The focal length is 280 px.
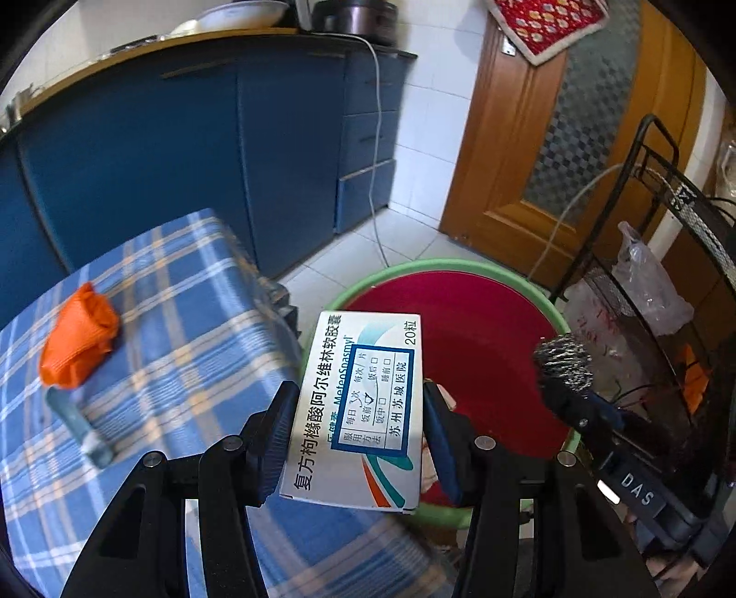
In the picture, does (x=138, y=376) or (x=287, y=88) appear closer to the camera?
(x=138, y=376)

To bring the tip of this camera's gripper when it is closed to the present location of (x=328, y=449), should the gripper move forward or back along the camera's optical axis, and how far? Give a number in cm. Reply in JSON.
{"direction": "back", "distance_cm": 3.5}

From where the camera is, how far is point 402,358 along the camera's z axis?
11.8 cm

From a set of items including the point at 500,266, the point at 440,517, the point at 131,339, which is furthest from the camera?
the point at 500,266

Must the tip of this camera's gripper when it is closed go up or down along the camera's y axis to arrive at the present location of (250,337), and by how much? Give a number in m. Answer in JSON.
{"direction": "up", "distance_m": 0.020}

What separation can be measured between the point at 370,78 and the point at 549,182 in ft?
2.424

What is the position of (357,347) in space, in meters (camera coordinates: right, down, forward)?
(-0.002, 0.014, 0.122)

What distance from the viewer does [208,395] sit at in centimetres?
14.7

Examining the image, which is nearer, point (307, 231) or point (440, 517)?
point (440, 517)

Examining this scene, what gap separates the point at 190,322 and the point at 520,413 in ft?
1.083

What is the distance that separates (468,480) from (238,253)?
0.922 ft

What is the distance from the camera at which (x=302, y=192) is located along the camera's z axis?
2.674 ft

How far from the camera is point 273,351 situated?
17.1cm

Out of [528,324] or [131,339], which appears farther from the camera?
[528,324]

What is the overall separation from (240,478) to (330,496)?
3.4cm

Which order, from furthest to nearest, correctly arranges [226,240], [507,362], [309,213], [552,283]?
[552,283] → [309,213] → [507,362] → [226,240]

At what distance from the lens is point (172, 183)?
1.455ft

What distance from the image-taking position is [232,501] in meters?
0.052

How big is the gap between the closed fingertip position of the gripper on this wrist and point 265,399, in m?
0.059

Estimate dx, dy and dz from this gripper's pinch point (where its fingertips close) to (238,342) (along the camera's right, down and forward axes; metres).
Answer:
(-0.079, -0.016, 0.041)

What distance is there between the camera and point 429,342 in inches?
13.55

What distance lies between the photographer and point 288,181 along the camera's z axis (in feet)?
2.426

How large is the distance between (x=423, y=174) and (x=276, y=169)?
2.377 ft

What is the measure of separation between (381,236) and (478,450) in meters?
1.194

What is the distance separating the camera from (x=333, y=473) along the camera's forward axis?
0.293 ft

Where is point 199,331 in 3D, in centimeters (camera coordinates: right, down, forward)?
(-11.3, 1.2, 17.4)

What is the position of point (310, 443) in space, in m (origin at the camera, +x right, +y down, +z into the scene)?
(-0.019, 0.048, 0.097)
